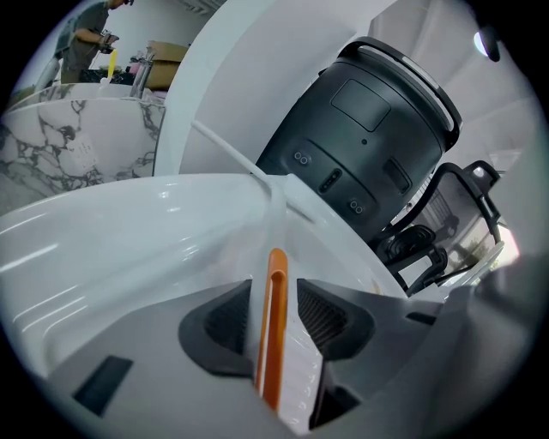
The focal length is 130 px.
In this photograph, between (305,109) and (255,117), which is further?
(305,109)

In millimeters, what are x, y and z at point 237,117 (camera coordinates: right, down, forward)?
(-76, -203, 216)

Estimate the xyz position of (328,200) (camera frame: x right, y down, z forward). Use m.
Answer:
(0.167, -0.058, 0.388)

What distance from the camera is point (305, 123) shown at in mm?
343

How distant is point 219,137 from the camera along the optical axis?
22.0 cm

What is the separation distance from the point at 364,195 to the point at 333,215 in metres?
0.168

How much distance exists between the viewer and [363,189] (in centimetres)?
34.0

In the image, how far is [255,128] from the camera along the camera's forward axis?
273 mm

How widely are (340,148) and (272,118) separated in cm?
20.7

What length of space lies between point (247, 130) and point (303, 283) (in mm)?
318

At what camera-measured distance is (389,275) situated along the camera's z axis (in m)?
0.241

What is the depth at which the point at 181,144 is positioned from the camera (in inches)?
7.35

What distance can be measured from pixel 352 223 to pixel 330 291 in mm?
383

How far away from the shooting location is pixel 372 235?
0.388m

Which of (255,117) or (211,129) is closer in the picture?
(211,129)

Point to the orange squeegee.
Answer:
(274, 318)

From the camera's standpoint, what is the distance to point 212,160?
25.8cm
